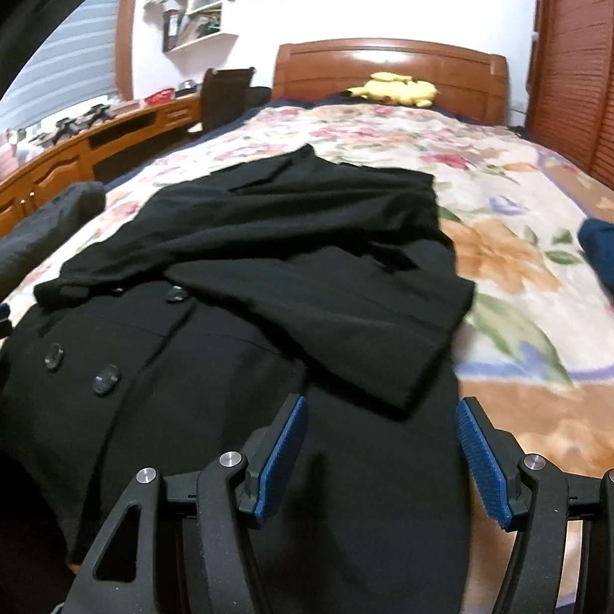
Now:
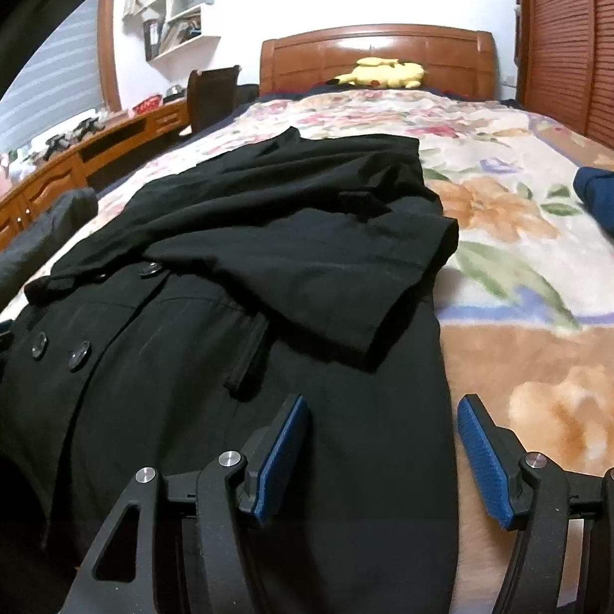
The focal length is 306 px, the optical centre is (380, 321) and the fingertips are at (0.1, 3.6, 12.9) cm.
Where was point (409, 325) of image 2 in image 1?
[435, 382]
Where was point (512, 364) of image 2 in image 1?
[514, 416]
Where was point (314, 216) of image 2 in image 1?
[340, 257]
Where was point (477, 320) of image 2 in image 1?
[487, 376]
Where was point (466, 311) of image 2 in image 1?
[478, 367]
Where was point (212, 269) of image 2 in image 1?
[248, 310]
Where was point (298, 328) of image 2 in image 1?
[339, 379]
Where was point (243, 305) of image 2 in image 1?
[280, 349]
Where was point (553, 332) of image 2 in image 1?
[548, 388]
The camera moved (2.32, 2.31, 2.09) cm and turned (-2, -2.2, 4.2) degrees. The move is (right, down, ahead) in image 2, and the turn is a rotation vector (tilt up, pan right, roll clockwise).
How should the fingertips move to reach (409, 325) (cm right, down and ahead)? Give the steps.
In image 1: (435, 382)
Lens distortion: small
Corrected for the turn = (435, 382) rotated by (2, 2.2, -4.2) degrees = (451, 367)
Shift in x = 451 - 409 = 42 px
Pixels from centre = 451 - 380 = 71 px
Depth = (focal length * move right - pixels from centre * move ahead) / shift = (306 * 2.32 - 71 * 2.09) / 42 = (709.92 - 148.39) / 42 = 561.53 / 42 = 13.4 cm
Right of the camera = (x - centre x) * depth / focal length = (409 - 380) * 13.4 / 306 = 1.3 cm
Down from the camera = (y - centre y) * depth / focal length = (325 - 321) * 13.4 / 306 = 0.2 cm
From the fingertips = (right, down, depth) - fingertips = (1.3, 0.2, 13.4) - (0.1, 3.6, 12.9) = (1.2, -3.4, 0.5) cm
If I closed now, would that point be between the fingertips? no
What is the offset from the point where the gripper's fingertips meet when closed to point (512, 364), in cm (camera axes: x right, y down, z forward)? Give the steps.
In image 1: (514, 416)
Lens distortion: too large to triangulate
Depth ≈ 13.6 cm
Right of the camera ≈ 6.3 cm
Down from the camera ≈ 2.0 cm
From the fingertips = (right, down, depth) - fingertips = (6.3, 2.0, 13.6) - (0.1, 3.6, 12.9) = (6.2, -1.6, 0.7) cm
If I closed now, would that point be between the fingertips? no
